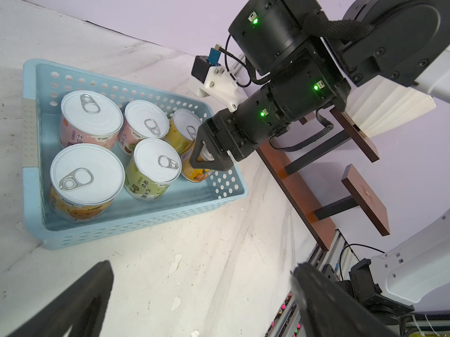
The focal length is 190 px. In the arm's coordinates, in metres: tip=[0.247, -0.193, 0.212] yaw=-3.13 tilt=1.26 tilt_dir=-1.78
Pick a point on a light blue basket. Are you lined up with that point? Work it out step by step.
Light blue basket: pixel (49, 79)
Where the gripper would land if lowered straight down: (109, 313)
Gap right in the image ≈ -0.162 m
Gap up in the image ≈ 0.218 m
Image right, in the arm's axes = (cos(yaw), sin(yaw)) = (cos(-3.13), sin(-3.13)) = (-1.000, -0.012)
Image up, in the arm's axes = (-sin(yaw), cos(yaw)) = (0.012, -1.000)
Move = gap right × image right + gap up × image up = -0.162 × (-1.000, -0.012) + 0.218 × (0.012, -1.000) = (0.165, -0.216) m
New position = tip + move = (0.247, -0.193) + (0.165, -0.216) = (0.412, -0.409) m
Distance to move = √(0.165² + (-0.216)²) = 0.272 m
Lined up (within 0.02 m)? 0.272 ≥ 0.02, so no
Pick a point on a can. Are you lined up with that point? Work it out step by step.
Can: pixel (87, 169)
Where the gripper would land if lowered straight down: (109, 313)
Gap right in the image ≈ -0.079 m
Gap up in the image ≈ 0.118 m
Image right, in the arm's axes = (cos(yaw), sin(yaw)) = (cos(-3.13), sin(-3.13)) = (-1.000, -0.012)
Image up, in the arm's axes = (-sin(yaw), cos(yaw)) = (0.012, -1.000)
Move = gap right × image right + gap up × image up = -0.079 × (-1.000, -0.012) + 0.118 × (0.012, -1.000) = (0.080, -0.117) m
New position = tip + move = (0.247, -0.193) + (0.080, -0.117) = (0.327, -0.310) m
Distance to move = √(0.080² + (-0.117)²) = 0.142 m
Lined up (within 0.02 m)? 0.142 ≥ 0.02, so no
